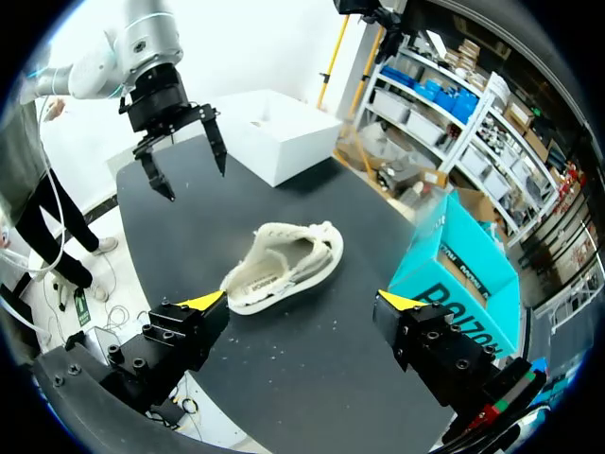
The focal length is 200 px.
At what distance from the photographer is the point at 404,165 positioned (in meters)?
1.696

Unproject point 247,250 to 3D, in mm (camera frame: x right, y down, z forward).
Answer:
(-116, 52, 395)

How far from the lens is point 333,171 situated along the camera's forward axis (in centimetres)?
63.5

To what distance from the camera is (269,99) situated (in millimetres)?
712

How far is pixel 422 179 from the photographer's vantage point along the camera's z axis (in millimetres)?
1681

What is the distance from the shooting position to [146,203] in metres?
0.396

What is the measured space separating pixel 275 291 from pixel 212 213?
9.85 inches

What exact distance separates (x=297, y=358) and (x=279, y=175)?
1.398 feet

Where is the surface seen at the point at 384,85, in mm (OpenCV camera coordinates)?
(1073, -1859, 2034)

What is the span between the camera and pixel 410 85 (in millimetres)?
1564

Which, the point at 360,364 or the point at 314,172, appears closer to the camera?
the point at 360,364

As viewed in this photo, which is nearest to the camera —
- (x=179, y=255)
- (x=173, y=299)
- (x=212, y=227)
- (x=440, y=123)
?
(x=173, y=299)

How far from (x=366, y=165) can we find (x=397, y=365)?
203.7cm

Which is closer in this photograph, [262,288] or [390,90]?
[262,288]

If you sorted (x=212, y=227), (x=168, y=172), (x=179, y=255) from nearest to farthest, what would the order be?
(x=179, y=255)
(x=212, y=227)
(x=168, y=172)

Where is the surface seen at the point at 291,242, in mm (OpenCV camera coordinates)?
(-21, 31, 348)

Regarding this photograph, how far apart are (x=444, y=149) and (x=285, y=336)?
2327mm

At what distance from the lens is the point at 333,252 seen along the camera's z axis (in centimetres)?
37.2

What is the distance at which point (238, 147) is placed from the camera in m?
0.530

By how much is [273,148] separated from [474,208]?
1783 mm

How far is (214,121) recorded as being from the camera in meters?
0.224

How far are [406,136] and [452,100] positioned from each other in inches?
35.82

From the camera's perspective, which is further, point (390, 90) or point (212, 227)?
point (390, 90)
